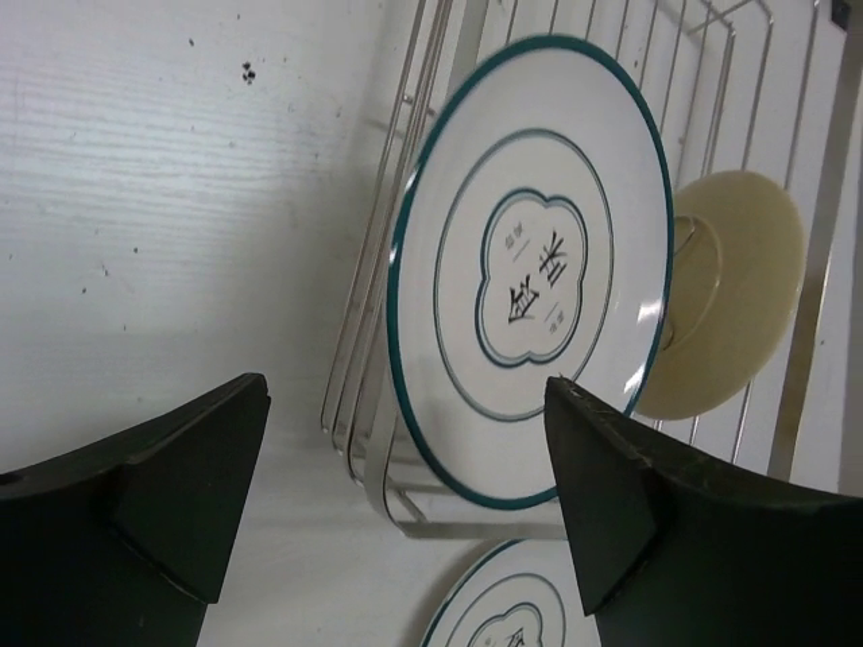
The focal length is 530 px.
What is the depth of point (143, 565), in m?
0.086
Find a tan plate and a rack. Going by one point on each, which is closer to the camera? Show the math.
Tan plate: pixel (738, 232), depth ≈ 27.2 cm
Rack: pixel (696, 57), depth ≈ 44.5 cm
Comparison: 27.2 < 44.5
Closer to the camera: tan plate
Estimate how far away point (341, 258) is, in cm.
28.3
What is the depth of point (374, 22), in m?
0.283
